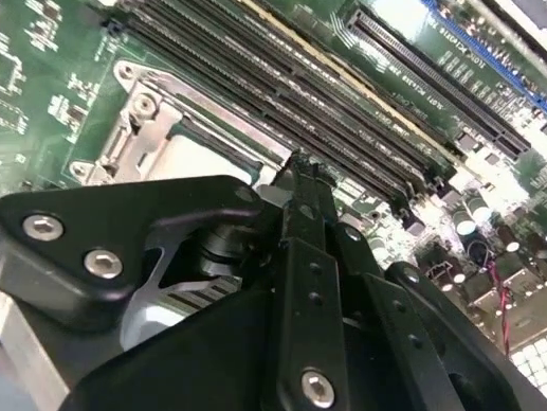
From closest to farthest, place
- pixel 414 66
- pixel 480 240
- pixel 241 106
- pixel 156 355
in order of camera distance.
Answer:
pixel 156 355, pixel 414 66, pixel 241 106, pixel 480 240

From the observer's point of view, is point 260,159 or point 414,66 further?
point 260,159

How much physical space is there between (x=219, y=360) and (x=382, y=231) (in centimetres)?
15.0

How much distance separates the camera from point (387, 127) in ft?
0.559

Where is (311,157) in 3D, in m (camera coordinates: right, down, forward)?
(0.016, -0.021, 0.181)

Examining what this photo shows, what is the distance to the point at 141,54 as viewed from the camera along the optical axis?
0.161 m

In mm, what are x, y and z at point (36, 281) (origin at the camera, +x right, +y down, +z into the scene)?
(-37, 12, 66)

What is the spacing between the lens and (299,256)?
9.3 centimetres

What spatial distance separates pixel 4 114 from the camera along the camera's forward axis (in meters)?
0.179

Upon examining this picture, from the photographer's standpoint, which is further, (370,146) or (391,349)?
(370,146)

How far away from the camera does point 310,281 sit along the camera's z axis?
0.284 feet

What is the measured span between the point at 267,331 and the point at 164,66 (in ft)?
0.398

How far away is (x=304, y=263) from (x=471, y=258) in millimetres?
134

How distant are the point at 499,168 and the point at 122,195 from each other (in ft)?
0.527

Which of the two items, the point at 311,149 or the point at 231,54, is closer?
the point at 231,54

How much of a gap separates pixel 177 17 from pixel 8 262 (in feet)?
0.374

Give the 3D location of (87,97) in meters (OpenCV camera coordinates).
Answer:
(-0.077, -0.044, 0.173)

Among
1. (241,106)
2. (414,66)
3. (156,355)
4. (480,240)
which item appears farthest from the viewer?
(480,240)

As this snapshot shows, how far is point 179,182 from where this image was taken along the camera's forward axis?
0.333 feet

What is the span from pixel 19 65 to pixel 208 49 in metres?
0.078

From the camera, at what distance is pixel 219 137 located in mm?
176

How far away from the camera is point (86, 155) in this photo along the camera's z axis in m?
0.189

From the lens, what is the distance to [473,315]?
8.19 inches
